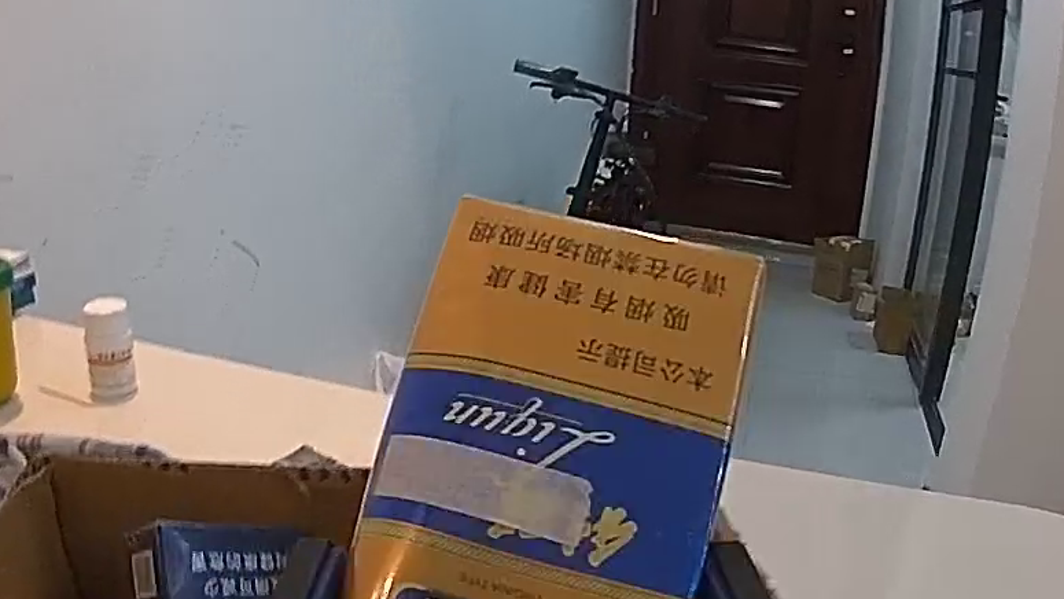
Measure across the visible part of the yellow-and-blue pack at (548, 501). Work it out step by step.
Physical size ~ 4.7 cm
Edge pixels: (374, 465), (710, 536)
Apparent size = sqrt((710 - 374)**2 + (536 - 465)**2) = 343 px
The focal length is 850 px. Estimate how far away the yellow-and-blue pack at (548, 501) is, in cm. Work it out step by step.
Distance = focal length * physical size / apparent size = 850 * 4.7 / 343 = 11.6 cm
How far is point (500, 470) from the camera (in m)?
0.11
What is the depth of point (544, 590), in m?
0.10
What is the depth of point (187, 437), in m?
0.46
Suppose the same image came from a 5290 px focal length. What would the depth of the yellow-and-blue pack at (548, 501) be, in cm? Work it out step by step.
Distance = focal length * physical size / apparent size = 5290 * 4.7 / 343 = 72.5 cm
